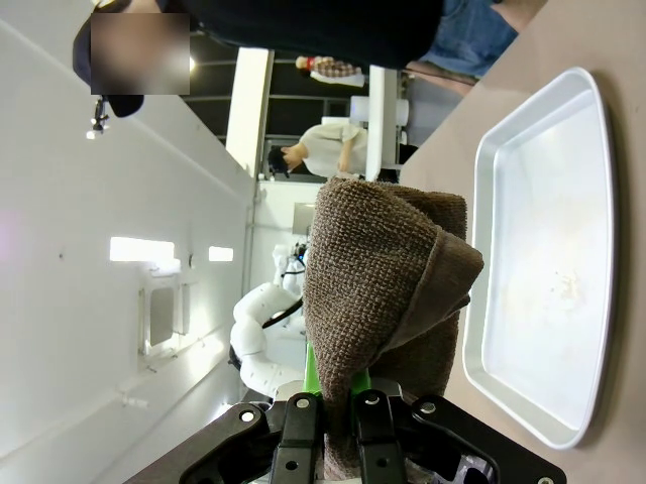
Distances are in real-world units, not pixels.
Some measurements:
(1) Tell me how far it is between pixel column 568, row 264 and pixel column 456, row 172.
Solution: ~16.0 inches
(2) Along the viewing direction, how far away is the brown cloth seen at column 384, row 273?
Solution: ~4.4 inches
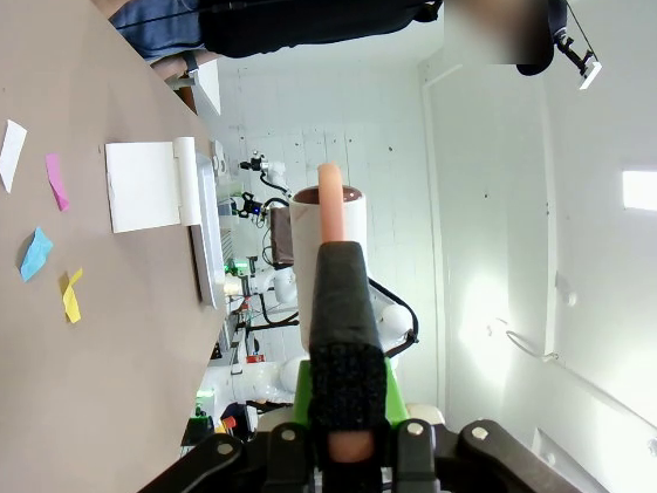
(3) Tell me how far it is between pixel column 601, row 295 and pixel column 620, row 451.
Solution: ~34.0 inches
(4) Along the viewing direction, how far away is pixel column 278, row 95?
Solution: ~152.4 inches
